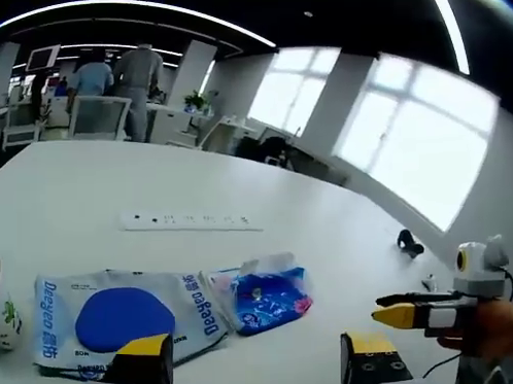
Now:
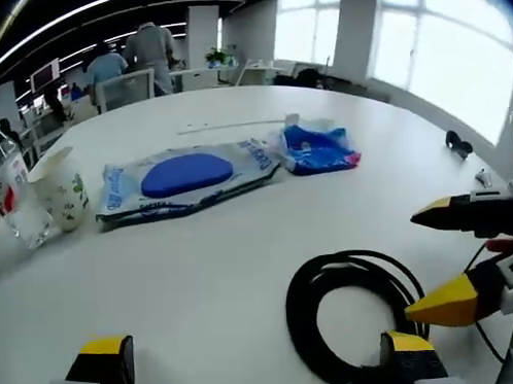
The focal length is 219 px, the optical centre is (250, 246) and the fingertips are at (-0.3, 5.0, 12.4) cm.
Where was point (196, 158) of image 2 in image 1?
[136, 296]
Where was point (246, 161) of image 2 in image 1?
[190, 315]
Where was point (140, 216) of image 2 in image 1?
[78, 376]
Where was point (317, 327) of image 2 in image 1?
out of view
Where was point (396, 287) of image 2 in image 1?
out of view
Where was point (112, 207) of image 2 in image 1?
[48, 354]
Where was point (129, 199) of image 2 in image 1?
[64, 345]
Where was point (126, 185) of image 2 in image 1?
[60, 318]
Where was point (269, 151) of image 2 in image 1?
[217, 311]
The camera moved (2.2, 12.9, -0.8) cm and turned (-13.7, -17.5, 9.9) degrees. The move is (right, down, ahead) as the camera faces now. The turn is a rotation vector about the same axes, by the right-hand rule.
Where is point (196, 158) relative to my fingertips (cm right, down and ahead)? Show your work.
In image 1: (136, 296)
Lens distortion: too large to triangulate
Depth: about 26.2 cm
Right of the camera: about -7.0 cm
Down from the camera: about -11.5 cm
Offset = (right, down, depth) - fingertips = (-7.0, -11.5, 26.2) - (-0.3, 5.0, 12.4) = (-6.7, -16.5, 13.8) cm
If I closed now, would that point be between the fingertips? no
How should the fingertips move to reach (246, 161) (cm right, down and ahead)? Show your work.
In image 1: (190, 315)
Lens distortion: too large to triangulate
Depth: about 25.9 cm
Right of the camera: about -0.4 cm
Down from the camera: about -10.7 cm
Offset = (right, down, depth) - fingertips = (-0.4, -10.7, 25.9) - (-0.3, 5.0, 12.4) = (-0.1, -15.7, 13.5) cm
If I closed now, would that point be between the fingertips? no
